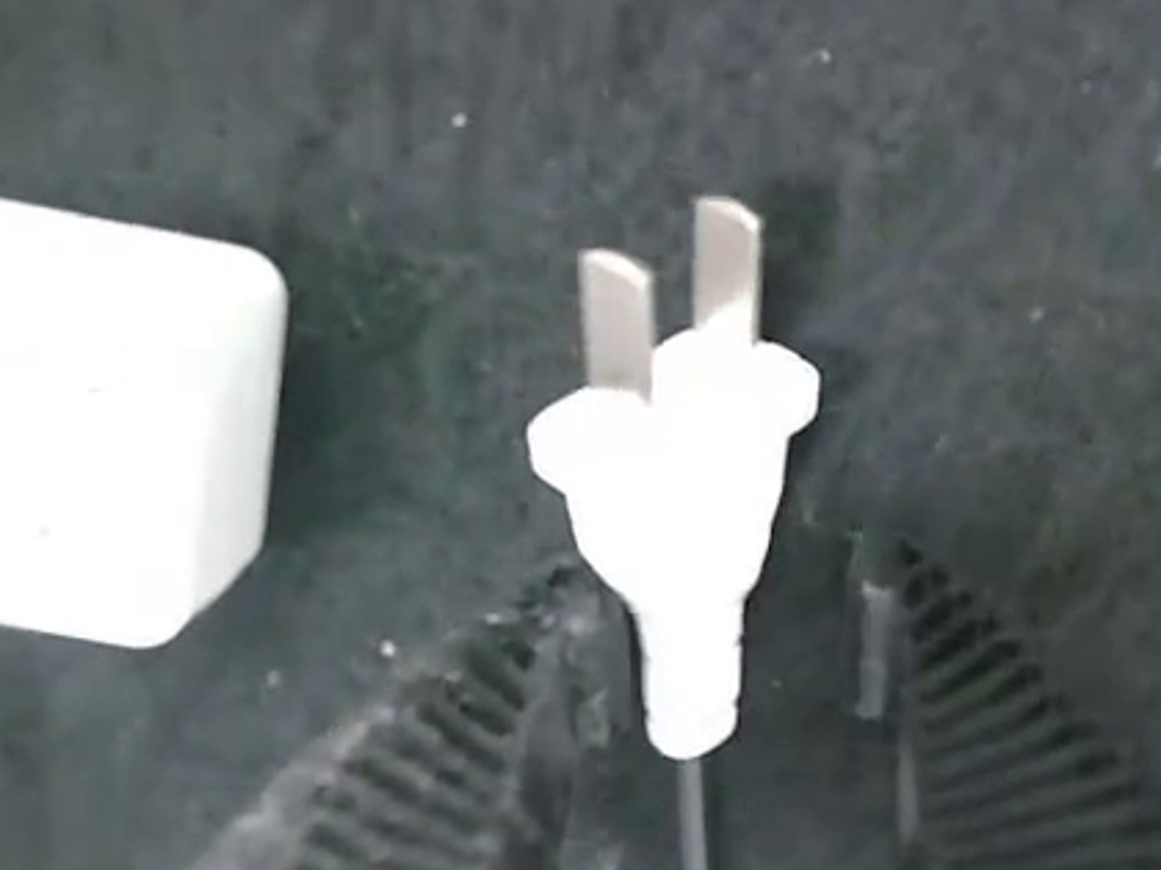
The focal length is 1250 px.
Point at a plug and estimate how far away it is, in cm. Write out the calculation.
Location: (673, 465)
Edges: (529, 435), (779, 499)
Apparent span = sqrt((779 - 529)**2 + (499 - 435)**2) = 258 px
Physical span ~ 2.2 cm
Depth = focal length * physical span / apparent span = 1250 * 2.2 / 258 = 10.7 cm
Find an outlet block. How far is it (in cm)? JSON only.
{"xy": [59, 454], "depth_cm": 9.3}
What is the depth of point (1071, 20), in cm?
10.3
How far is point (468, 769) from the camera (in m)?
0.10
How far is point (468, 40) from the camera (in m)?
0.10
